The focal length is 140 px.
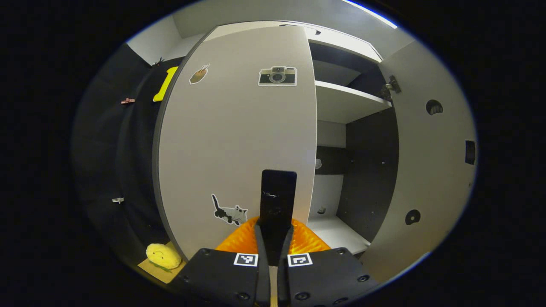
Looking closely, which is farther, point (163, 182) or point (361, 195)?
point (361, 195)

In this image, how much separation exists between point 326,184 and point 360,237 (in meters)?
0.28

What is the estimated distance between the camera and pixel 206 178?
0.561ft

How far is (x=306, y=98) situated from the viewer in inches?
6.07

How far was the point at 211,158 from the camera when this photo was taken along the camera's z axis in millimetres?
170

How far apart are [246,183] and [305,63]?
0.21m

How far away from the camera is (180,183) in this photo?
0.584ft

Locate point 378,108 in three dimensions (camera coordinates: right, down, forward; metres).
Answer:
(0.291, -0.143, 0.269)

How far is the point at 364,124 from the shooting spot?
36.2 centimetres

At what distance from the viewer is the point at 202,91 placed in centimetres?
17.6

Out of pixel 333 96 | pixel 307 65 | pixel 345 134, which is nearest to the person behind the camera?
pixel 307 65

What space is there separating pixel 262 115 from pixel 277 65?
95 mm

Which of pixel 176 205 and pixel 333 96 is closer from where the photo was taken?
pixel 176 205

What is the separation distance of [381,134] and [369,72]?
23.2 centimetres

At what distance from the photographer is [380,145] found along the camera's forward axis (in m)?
0.29

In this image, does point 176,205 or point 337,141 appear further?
point 337,141

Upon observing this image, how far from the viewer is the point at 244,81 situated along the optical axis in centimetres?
16.7

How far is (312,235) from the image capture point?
0.318 feet

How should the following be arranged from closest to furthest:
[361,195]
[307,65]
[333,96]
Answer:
[307,65] < [333,96] < [361,195]

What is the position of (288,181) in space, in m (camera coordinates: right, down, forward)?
(0.014, 0.026, 0.117)

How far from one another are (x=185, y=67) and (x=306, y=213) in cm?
36.5

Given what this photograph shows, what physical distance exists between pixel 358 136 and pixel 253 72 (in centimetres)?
40.5

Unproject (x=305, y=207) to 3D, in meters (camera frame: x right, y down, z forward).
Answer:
(0.040, 0.071, 0.147)
